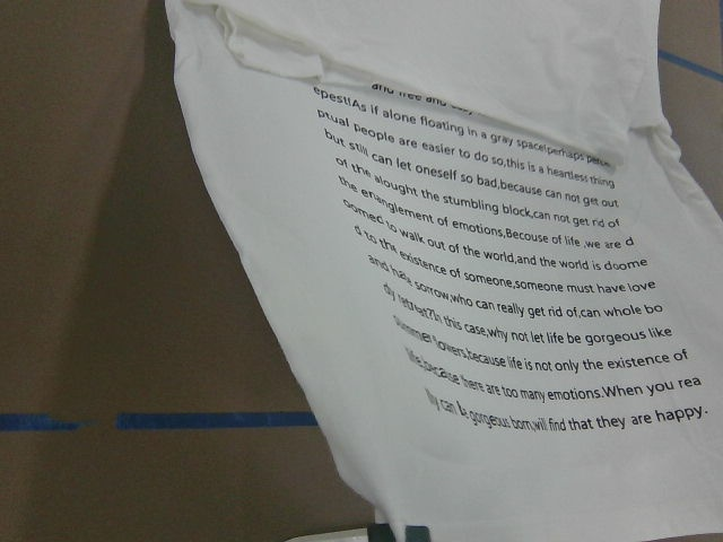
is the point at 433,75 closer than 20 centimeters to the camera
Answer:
no
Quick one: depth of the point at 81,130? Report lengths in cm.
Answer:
about 33.3 centimeters
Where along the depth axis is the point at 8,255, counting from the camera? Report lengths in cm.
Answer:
about 30.9 centimeters
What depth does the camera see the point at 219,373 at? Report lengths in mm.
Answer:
about 350 millimeters
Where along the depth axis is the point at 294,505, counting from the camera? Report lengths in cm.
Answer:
about 36.0 centimeters
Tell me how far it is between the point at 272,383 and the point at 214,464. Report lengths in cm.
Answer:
about 6.3 centimeters
